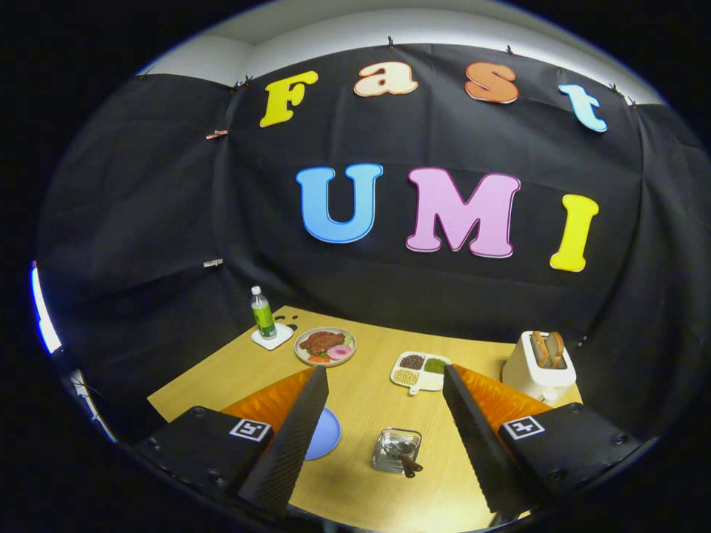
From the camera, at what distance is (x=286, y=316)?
100.9 cm

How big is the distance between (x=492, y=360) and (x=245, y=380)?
760mm

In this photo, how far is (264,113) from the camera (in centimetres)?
78.2

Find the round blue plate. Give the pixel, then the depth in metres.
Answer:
(326, 434), 0.400 metres

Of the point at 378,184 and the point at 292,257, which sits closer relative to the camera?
the point at 378,184

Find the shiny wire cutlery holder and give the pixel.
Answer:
(396, 449)

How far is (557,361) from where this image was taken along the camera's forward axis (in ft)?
1.13

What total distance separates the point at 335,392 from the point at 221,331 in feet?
2.84

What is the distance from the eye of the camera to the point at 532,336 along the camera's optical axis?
45.8 centimetres

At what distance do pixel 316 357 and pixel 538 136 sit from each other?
3.395 feet

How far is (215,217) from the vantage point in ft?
3.46

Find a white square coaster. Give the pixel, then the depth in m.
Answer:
(272,337), 0.801 m

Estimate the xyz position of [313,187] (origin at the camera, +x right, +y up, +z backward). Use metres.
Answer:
(-0.156, 0.321, -0.819)

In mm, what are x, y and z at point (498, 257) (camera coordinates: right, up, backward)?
(439, 35, -657)

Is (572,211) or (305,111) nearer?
(572,211)

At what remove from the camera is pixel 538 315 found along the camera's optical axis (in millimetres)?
661

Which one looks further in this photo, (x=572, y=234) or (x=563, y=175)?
(x=572, y=234)

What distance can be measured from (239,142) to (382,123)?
2.244ft

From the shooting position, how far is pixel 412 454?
0.29 metres

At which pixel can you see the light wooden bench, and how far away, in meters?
(361,400), 0.521 meters

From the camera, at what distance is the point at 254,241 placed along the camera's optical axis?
41.06 inches
